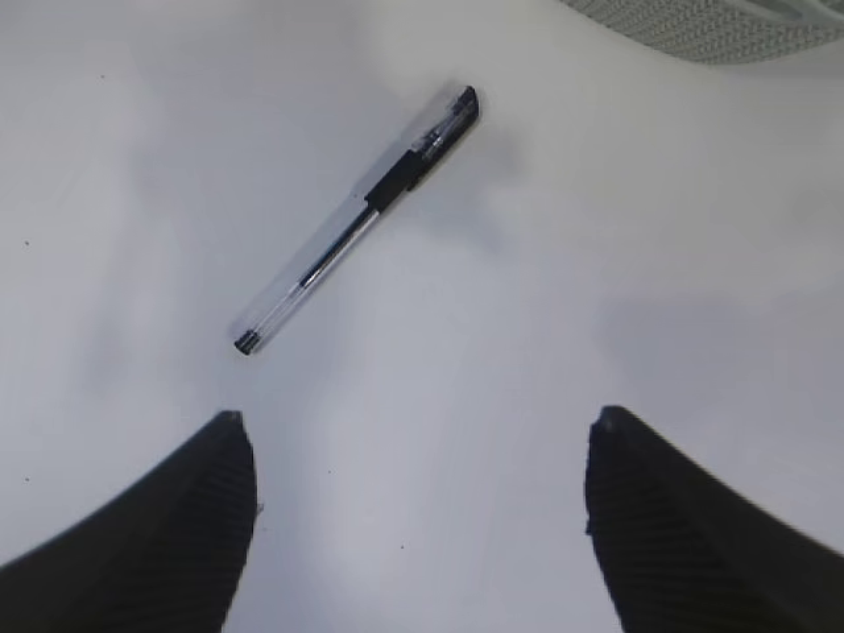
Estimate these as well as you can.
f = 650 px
<question>What move in the gripper's own frame would carry the fingertips to the pen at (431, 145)? In mm, please. Number only. Use signs: + is right and down and forward.</question>
<answer>(9, -15, 180)</answer>
